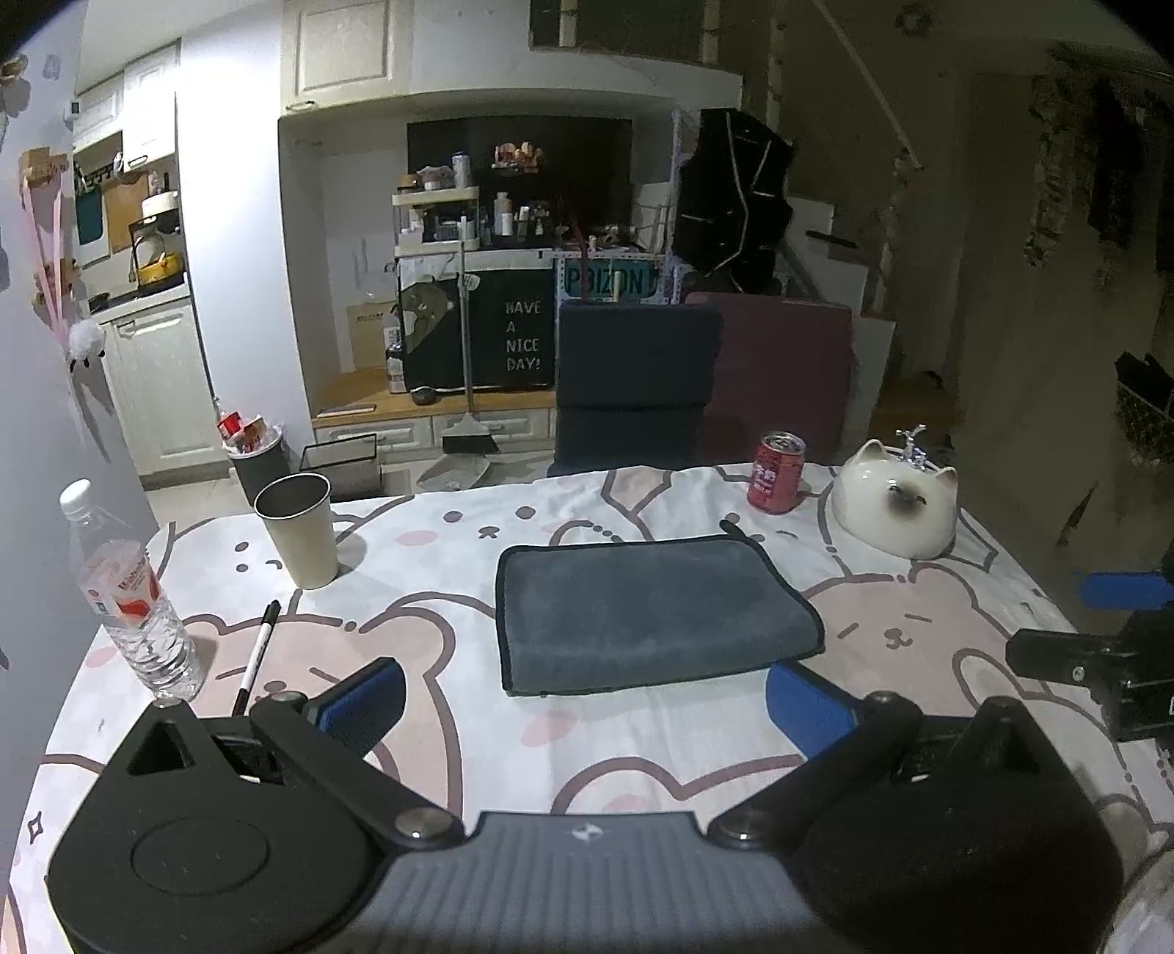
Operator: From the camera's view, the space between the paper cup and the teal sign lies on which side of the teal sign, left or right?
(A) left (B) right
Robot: (A) left
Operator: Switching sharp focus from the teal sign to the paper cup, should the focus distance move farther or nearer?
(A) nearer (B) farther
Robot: (A) nearer
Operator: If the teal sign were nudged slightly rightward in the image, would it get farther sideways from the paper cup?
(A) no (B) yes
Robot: (B) yes
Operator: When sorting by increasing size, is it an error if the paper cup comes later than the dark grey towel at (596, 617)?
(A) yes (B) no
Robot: (A) yes
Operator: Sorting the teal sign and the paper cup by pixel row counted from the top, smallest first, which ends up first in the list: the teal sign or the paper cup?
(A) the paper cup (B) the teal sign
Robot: (B) the teal sign
